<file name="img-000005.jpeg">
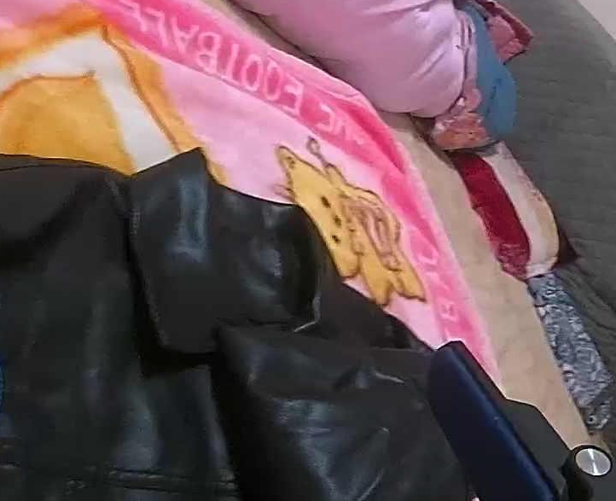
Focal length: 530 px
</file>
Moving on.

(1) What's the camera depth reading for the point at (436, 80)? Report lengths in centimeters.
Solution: 97.2cm.
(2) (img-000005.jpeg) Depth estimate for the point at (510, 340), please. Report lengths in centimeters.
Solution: 83.8cm.
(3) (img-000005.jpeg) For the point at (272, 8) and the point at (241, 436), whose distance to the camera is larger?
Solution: The point at (272, 8).
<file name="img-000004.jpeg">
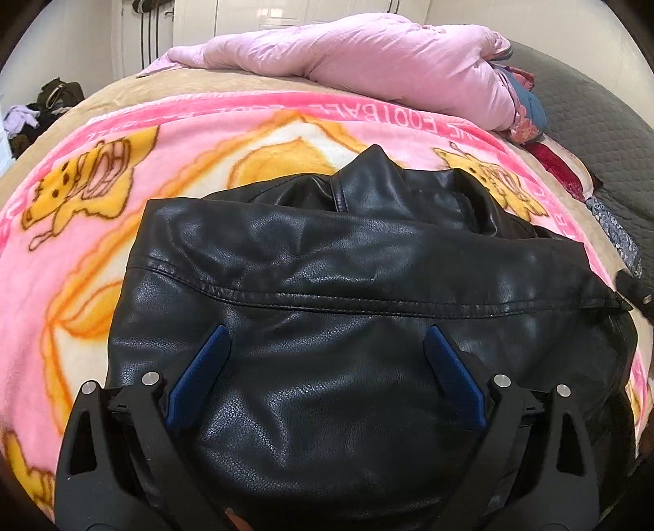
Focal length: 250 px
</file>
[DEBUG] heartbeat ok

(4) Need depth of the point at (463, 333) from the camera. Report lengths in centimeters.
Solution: 11.3cm.
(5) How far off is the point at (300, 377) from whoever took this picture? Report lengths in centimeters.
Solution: 9.3cm.
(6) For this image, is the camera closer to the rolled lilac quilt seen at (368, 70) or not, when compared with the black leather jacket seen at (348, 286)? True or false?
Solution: False.
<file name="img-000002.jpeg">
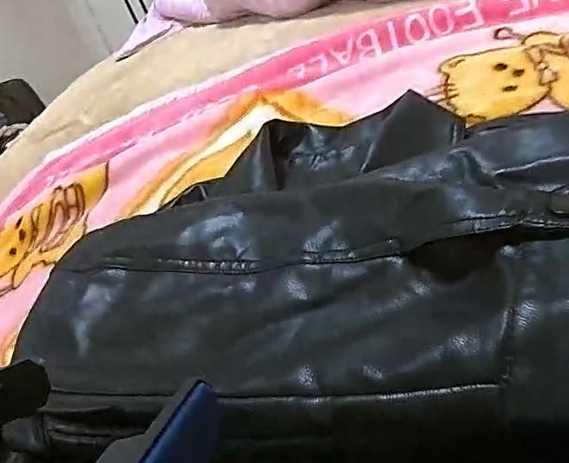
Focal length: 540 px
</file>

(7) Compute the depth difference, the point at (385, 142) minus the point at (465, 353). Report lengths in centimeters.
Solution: 17.5cm.
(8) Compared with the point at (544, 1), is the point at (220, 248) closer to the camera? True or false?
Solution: True.
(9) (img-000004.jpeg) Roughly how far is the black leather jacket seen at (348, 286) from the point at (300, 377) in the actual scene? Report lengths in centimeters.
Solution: 4.6cm.
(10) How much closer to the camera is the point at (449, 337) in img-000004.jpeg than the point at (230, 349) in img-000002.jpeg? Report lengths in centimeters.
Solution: 15.7cm.
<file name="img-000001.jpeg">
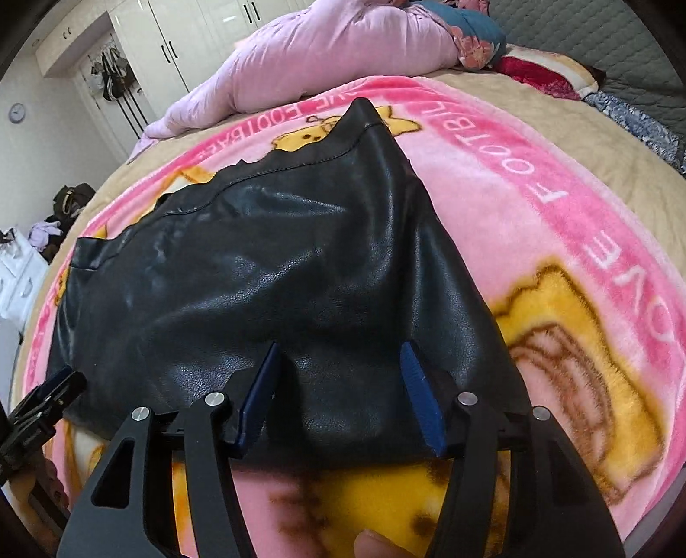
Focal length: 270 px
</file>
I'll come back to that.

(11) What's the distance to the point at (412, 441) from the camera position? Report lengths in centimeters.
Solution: 9.7cm.
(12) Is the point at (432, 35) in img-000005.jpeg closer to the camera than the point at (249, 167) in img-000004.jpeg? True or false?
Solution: False.
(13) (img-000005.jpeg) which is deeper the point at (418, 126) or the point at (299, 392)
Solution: The point at (418, 126).
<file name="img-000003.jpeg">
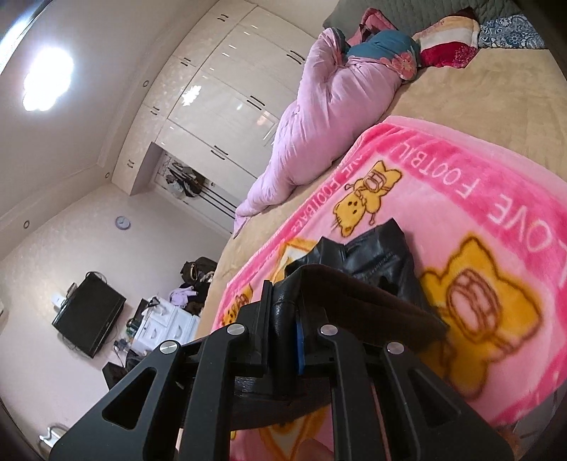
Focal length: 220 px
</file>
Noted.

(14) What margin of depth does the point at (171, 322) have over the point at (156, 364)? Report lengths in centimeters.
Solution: 166.9cm.
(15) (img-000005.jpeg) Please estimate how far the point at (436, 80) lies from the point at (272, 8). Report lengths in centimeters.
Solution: 38.9cm.
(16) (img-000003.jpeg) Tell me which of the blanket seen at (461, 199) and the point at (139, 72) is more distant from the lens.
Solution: The point at (139, 72).
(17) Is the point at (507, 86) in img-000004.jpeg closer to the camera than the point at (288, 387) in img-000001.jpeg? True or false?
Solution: False.
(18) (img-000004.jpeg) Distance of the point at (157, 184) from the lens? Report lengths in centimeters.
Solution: 20.4cm.
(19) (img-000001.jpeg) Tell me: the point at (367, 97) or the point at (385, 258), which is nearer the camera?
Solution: The point at (385, 258).
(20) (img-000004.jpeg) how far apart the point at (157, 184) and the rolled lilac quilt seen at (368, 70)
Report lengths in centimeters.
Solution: 59.2cm.
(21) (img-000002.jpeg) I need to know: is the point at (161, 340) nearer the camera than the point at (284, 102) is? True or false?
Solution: True.
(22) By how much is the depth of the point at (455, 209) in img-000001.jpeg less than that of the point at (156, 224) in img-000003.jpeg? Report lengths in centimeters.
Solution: 274.7cm.
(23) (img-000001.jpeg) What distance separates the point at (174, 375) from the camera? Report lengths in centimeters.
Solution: 11.4cm.
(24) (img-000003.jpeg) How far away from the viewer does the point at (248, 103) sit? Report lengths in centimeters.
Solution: 235.2cm.
